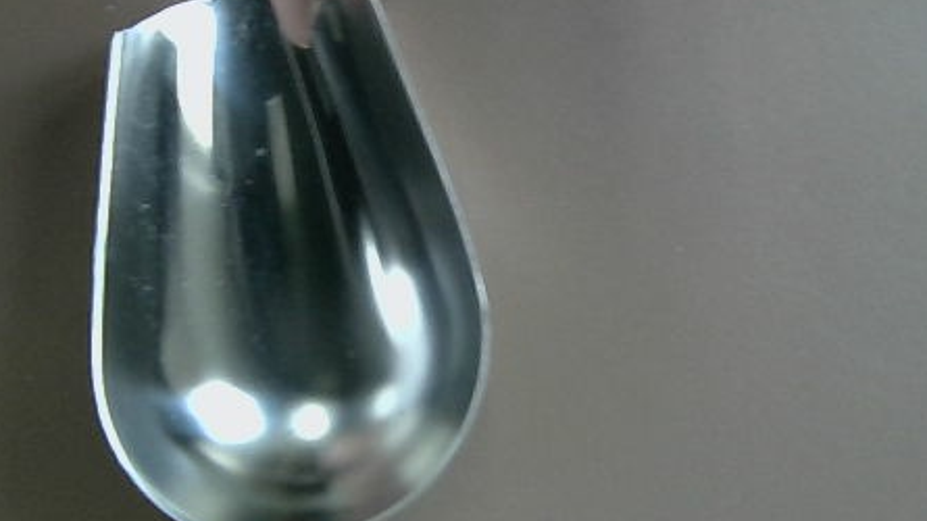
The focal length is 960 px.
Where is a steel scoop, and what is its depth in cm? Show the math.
Pixel: (290, 303)
Edge pixels: (94, 338), (484, 349)
Apparent size = √((484 - 94)² + (349 - 338)²) = 390 px
Physical size ≈ 9.7 cm
Distance from the camera = focal length × physical size / apparent size = 960 × 9.7 / 390 = 23.9 cm
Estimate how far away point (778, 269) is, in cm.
27.5
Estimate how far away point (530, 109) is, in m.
0.272
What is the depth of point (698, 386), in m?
0.276
